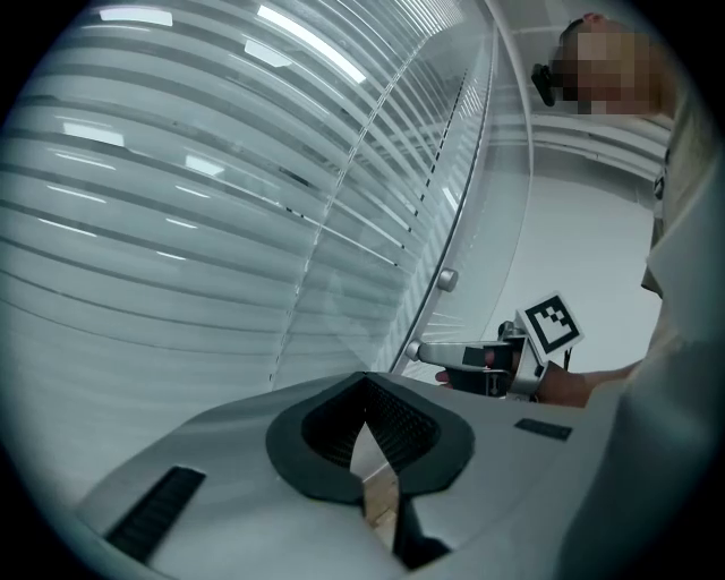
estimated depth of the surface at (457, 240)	22 cm
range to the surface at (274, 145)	9 cm
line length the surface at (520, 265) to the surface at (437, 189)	119 cm
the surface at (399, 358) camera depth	23 cm
